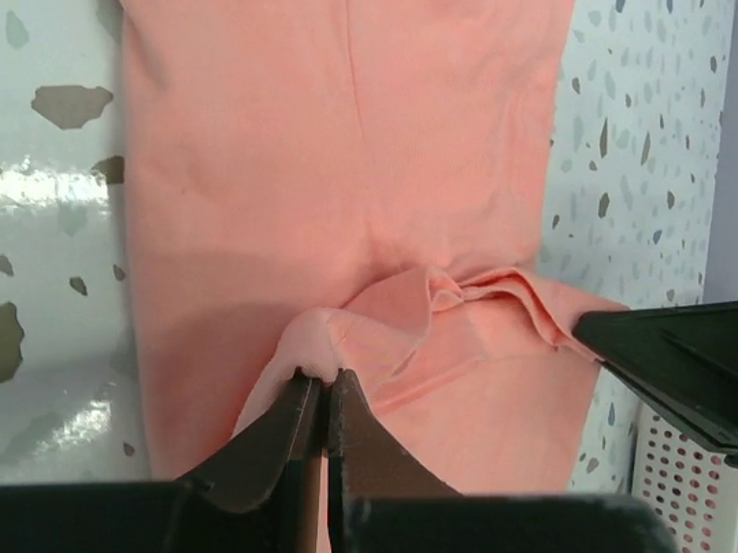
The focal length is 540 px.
- nearer the camera, the spot at pixel (158, 403) or the spot at pixel (705, 134): The spot at pixel (158, 403)
- the spot at pixel (608, 273) or the spot at pixel (223, 103) farther away: The spot at pixel (608, 273)
- the spot at pixel (496, 175) depth estimate: 27.0 centimeters
- the spot at pixel (682, 122) camera distance: 46.7 centimeters
- estimated depth of the spot at pixel (369, 110): 21.3 centimeters
